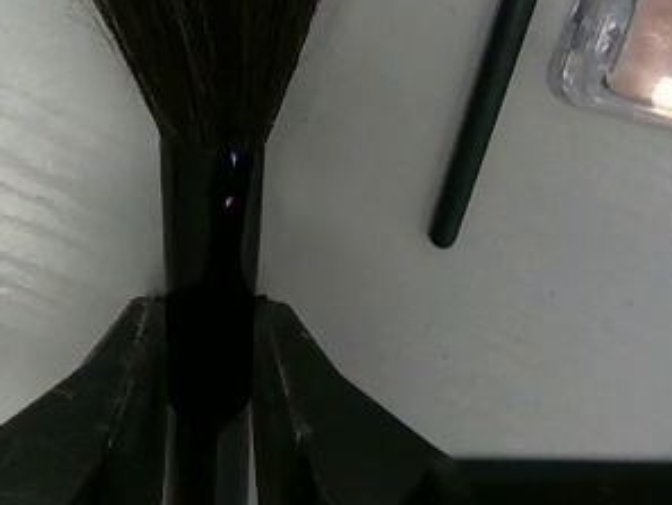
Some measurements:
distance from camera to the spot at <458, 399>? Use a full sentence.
The spot at <458, 399> appears at a camera distance of 0.17 m.

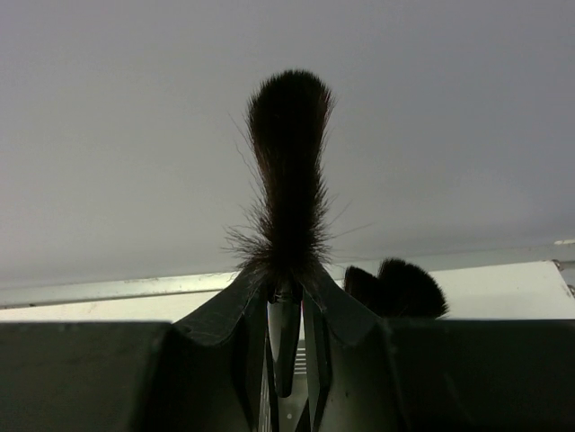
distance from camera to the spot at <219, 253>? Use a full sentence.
The spot at <219, 253> appears at a camera distance of 0.39 m.

